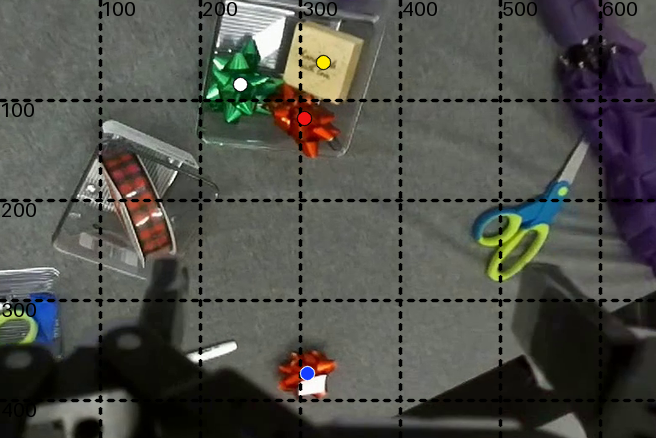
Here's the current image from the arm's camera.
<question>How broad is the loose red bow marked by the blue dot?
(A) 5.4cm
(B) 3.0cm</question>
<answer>A</answer>
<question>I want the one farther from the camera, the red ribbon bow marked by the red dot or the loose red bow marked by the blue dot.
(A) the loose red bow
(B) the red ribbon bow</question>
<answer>A</answer>
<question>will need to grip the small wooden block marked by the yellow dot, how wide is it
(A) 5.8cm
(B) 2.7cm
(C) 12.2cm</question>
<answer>A</answer>
